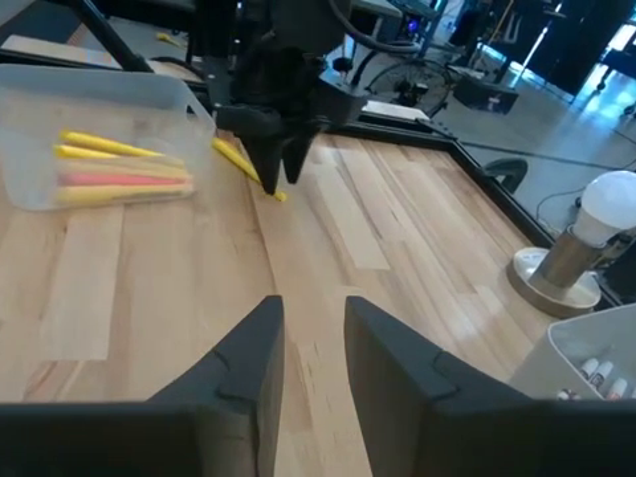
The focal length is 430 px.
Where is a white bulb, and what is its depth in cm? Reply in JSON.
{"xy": [620, 196], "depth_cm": 40.3}
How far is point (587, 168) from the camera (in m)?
3.423
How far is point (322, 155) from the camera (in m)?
0.620
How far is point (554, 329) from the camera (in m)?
0.321
